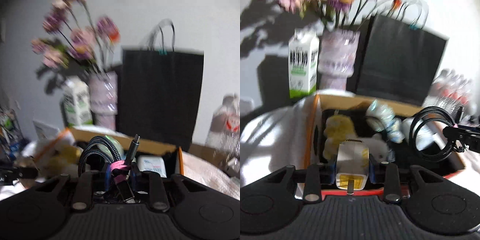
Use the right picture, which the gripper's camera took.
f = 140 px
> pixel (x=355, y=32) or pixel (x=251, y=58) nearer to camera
pixel (x=355, y=32)
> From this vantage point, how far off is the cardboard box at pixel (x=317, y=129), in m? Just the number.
0.256
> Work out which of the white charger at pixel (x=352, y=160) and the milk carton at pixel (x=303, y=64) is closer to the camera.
white charger
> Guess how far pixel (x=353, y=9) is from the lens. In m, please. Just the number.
0.360
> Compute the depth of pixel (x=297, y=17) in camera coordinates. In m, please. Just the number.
0.382
